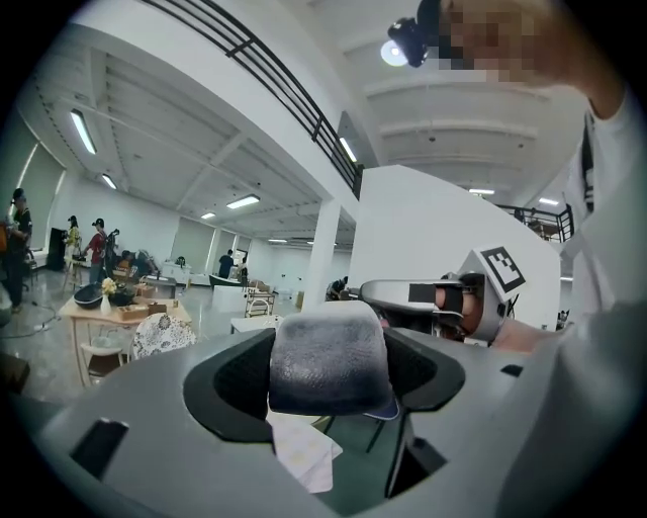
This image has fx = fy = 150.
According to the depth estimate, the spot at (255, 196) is 2.40 m from the camera.
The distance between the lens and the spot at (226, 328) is 2.75 m.
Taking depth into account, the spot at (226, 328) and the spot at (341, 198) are 3.45 m apart.
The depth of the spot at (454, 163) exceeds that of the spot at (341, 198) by 1.69 m.
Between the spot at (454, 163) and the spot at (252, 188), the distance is 6.67 m.
